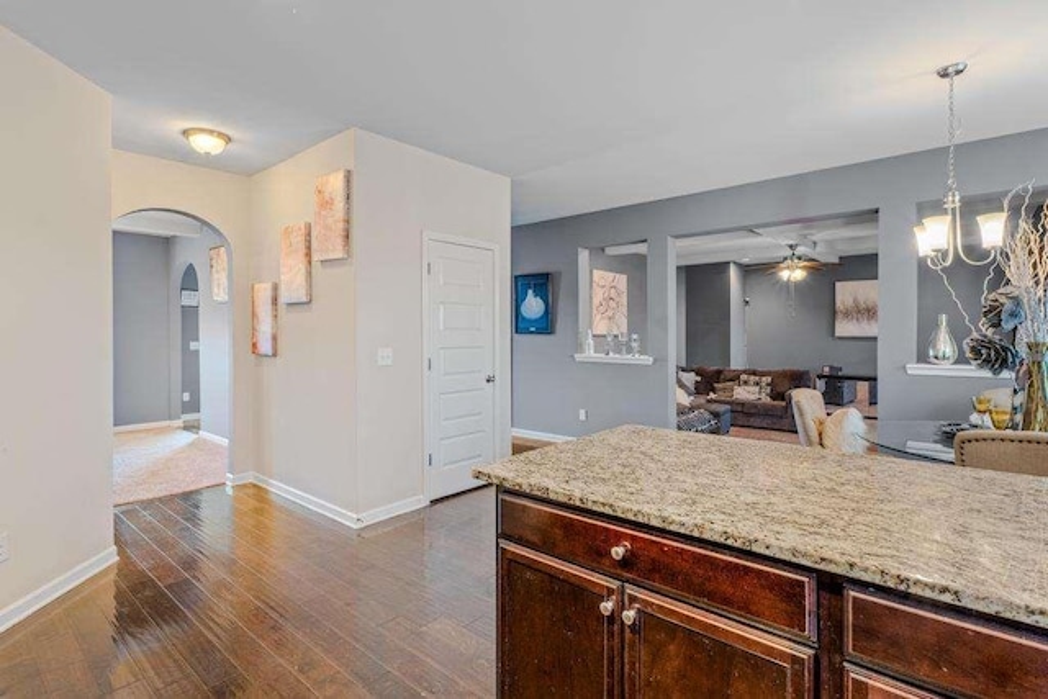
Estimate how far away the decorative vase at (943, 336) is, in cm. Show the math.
Edge pixels: (942, 313), (942, 365)
Real size ≈ 32.6 cm
Size in the image = 365 - 313 = 52 px
Focal length ≈ 540 px
Distance = focal length · real size / size in the image = 540 · 32.6 / 52 = 338.5 cm
